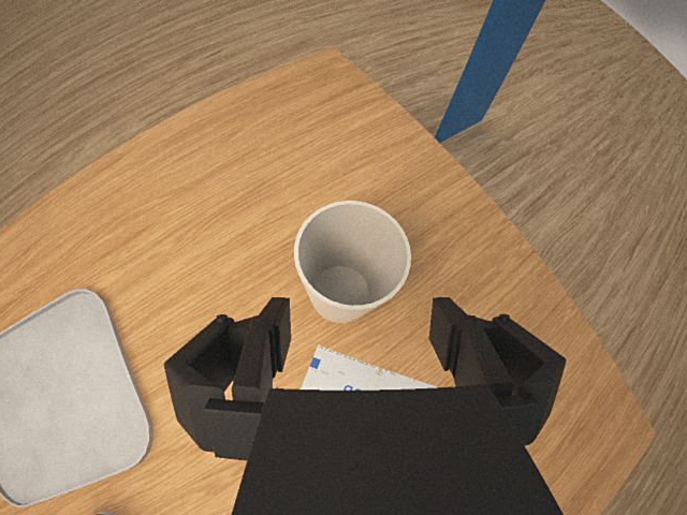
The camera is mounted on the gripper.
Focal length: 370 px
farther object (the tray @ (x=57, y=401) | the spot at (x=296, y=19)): the spot at (x=296, y=19)
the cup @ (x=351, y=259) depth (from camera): 14 inches
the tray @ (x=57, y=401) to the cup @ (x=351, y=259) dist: 14 inches
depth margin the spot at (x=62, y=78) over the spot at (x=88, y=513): 46 inches
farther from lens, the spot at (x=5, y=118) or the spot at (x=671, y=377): the spot at (x=5, y=118)
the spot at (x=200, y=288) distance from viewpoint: 14 inches
